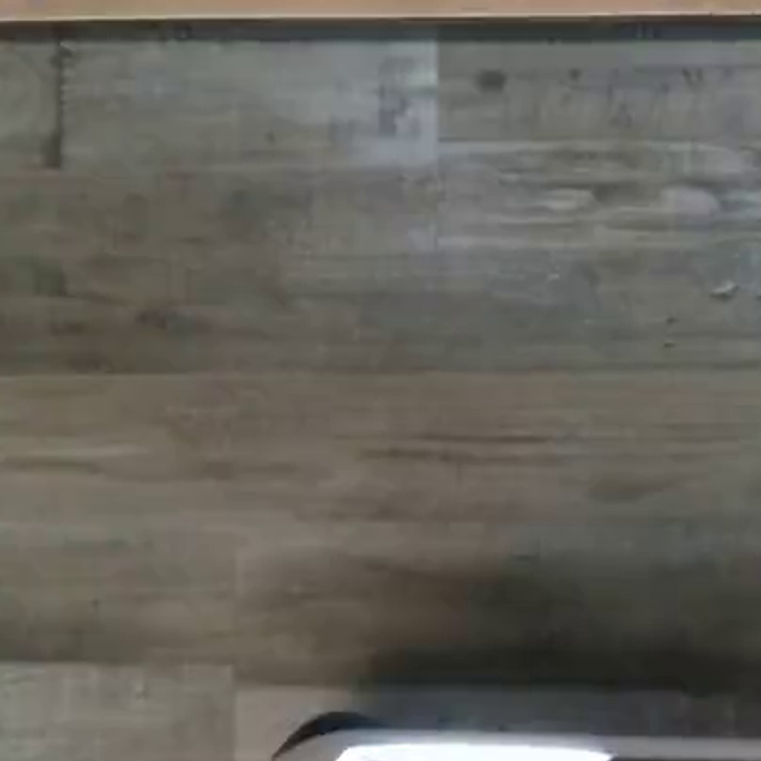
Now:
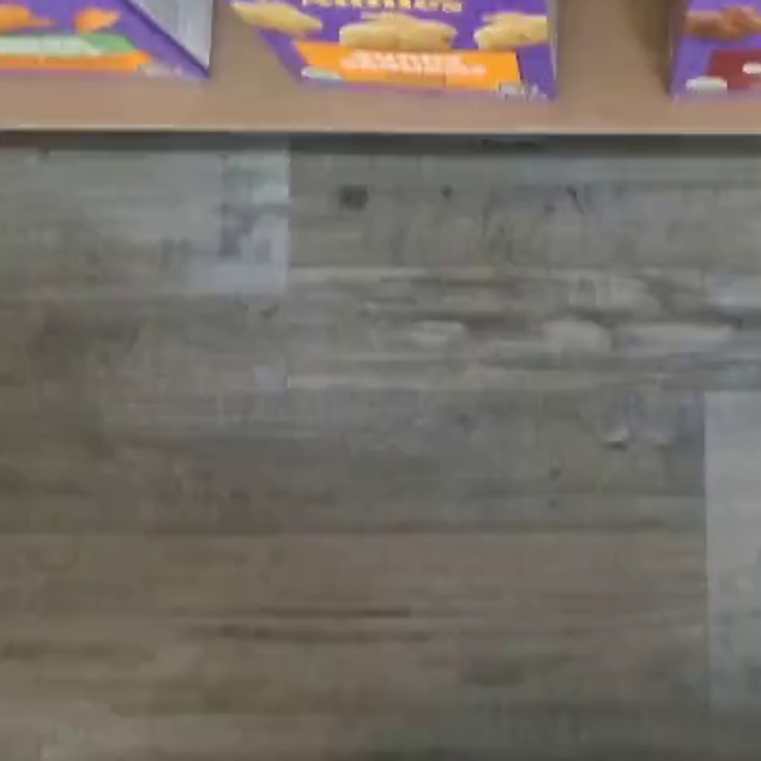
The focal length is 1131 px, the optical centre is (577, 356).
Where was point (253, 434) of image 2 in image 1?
[410, 286]
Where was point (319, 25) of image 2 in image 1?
out of view
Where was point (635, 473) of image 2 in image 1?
[741, 320]
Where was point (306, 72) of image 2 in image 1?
out of view
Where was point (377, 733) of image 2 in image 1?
[519, 540]
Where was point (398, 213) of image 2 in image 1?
[532, 93]
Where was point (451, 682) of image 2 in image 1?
[581, 498]
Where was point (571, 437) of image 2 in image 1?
[685, 289]
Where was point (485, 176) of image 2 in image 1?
[608, 58]
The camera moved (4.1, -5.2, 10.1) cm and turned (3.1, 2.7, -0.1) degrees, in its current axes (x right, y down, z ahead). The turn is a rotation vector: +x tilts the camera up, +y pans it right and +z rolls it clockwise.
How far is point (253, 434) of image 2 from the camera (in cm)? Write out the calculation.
In image 1: (410, 286)
Lens distortion: small
Without the rotation = (410, 286) rotated by (-3.1, -2.7, 0.1) degrees = (356, 347)
Disparity in x = 356 - 253 = 103 px
Pixels from centre = 356 - 577 = -221 px
Depth = (focal length * move right - pixels from centre * move ahead) / disparity = (1131 * 4.1 - (-221) * 10.1) / 103 = (4637.1 - (-2232.1)) / 103 = 6869.2 / 103 = 66.7 cm
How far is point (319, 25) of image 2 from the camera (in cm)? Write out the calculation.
In image 1: out of view, so can't triangulate
Depth ≈ 50.3 cm
